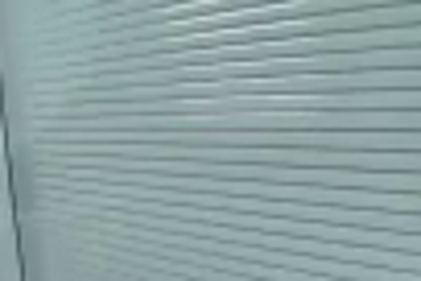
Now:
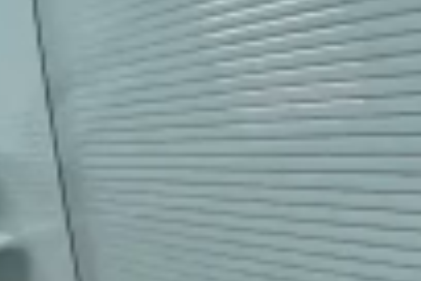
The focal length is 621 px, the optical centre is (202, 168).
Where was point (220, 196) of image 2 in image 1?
[167, 199]
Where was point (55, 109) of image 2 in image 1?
[8, 102]
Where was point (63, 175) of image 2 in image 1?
[14, 170]
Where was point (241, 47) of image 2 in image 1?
[194, 53]
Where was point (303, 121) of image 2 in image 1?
[250, 130]
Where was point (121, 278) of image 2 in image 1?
[66, 276]
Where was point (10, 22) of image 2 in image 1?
out of view
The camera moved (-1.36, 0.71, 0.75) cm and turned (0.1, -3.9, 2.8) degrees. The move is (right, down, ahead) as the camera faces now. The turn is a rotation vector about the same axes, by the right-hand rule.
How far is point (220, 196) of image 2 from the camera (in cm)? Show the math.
In image 1: (167, 199)
Lens distortion: small
With the camera's turn undone = (167, 199) rotated by (-0.1, 3.9, -2.8) degrees = (211, 201)
Shift in x = 211 - 220 = -9 px, too small to triangulate
Estimated depth ~ 90.9 cm
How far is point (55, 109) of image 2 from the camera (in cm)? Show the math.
In image 1: (8, 102)
Lens distortion: too large to triangulate
Estimated depth ~ 122.8 cm
